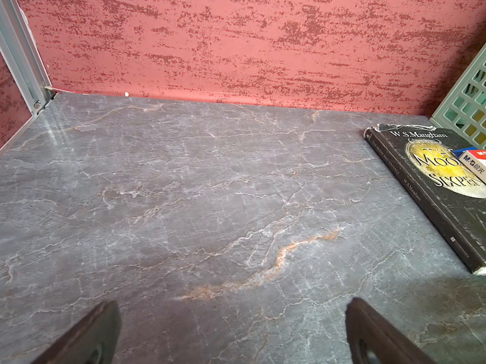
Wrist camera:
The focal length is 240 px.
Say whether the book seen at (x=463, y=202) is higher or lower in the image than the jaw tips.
The book seen at (x=463, y=202) is higher in the image.
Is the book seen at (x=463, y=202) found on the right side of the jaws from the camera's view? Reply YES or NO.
YES
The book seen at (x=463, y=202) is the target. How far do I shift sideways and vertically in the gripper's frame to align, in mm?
Shift 271 millimeters right and 59 millimeters down.
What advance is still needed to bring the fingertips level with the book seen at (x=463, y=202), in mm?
Close to 169 millimeters.
